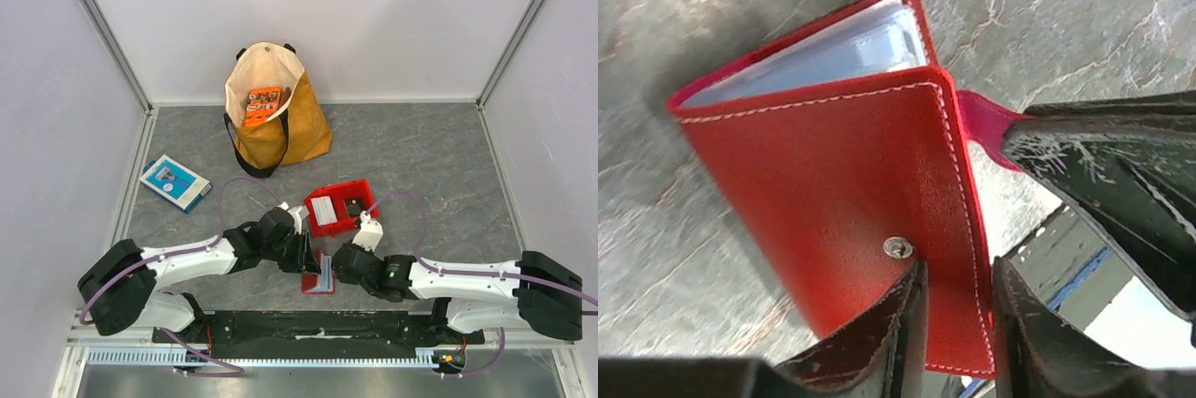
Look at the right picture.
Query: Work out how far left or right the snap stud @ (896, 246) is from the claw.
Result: It comes to 1.7 cm left.
